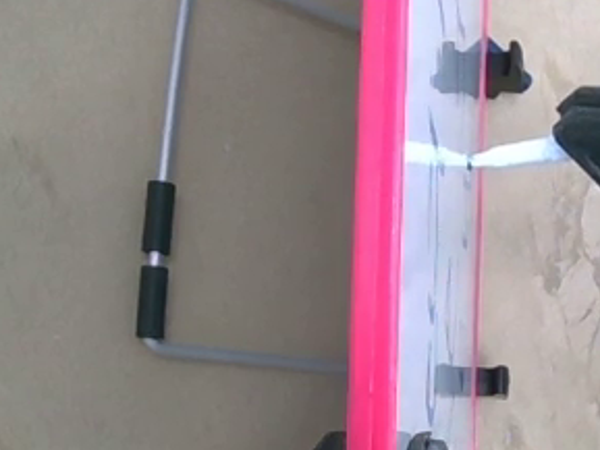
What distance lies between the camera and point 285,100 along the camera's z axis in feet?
1.245

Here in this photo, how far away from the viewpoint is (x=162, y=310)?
33.5cm

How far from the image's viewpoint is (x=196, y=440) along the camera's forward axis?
13.37 inches

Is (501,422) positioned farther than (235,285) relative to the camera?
Yes

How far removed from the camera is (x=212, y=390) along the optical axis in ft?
1.134

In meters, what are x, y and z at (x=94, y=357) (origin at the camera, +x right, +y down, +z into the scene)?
(-0.071, 0.048, 0.324)

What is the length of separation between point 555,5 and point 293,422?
0.270 m

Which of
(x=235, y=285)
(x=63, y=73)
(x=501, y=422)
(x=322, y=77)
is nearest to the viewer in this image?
(x=63, y=73)

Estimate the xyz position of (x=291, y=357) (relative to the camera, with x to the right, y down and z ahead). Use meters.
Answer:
(-0.003, 0.054, 0.364)

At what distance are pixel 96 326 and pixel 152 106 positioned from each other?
0.278 feet

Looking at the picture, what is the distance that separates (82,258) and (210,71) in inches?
3.56

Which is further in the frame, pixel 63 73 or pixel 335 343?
pixel 335 343

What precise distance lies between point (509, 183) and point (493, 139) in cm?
2.4

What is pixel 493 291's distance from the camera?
16.94 inches

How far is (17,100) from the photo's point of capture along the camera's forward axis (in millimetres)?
324

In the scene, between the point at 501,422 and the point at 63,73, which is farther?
the point at 501,422

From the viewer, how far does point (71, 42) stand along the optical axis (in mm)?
336

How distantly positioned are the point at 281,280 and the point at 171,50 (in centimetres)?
9.8

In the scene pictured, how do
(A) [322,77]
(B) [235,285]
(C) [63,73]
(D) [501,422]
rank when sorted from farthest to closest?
(D) [501,422]
(A) [322,77]
(B) [235,285]
(C) [63,73]

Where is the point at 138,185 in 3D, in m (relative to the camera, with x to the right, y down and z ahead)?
(-0.058, -0.014, 0.342)

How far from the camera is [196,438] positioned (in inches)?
13.38

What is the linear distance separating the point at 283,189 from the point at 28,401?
0.423 feet

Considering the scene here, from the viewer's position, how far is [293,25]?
387 millimetres
